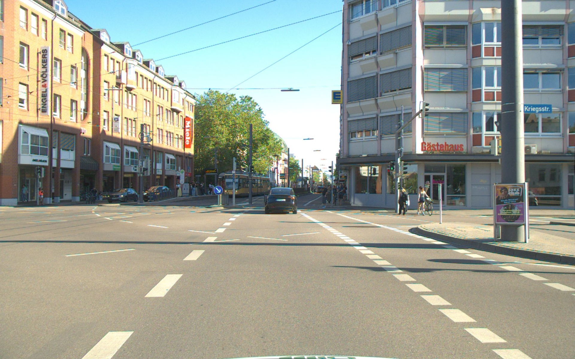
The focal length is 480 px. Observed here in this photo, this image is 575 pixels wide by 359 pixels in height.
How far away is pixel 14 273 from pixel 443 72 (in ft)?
104

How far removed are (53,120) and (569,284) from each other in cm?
4678

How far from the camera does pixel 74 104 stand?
162 ft

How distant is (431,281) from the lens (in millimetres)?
7364

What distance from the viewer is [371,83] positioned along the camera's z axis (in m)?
37.3

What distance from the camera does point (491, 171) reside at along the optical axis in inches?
1354

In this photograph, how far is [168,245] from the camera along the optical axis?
12098mm

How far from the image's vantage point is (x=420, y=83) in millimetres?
34378

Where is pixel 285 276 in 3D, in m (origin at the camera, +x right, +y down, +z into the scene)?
(-0.11, 1.53, 7.71)

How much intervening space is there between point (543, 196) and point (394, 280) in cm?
3143

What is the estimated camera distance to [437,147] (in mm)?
33464

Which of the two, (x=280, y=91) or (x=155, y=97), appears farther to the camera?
(x=155, y=97)

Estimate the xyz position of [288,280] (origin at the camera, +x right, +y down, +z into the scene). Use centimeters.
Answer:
(-6, 153, 746)

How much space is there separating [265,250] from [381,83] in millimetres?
27734

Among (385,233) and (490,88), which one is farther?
(490,88)

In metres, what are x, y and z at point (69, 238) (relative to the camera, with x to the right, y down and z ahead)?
(-6.61, 1.75, 14.38)

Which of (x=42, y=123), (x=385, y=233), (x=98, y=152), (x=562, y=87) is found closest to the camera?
(x=385, y=233)

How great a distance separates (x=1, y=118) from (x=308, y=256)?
1498 inches

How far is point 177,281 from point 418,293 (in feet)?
11.7

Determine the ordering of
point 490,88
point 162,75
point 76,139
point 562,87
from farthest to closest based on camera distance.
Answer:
1. point 162,75
2. point 76,139
3. point 490,88
4. point 562,87

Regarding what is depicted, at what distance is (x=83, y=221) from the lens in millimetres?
22172

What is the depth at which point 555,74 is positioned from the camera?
112 ft

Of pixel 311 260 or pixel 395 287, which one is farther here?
pixel 311 260
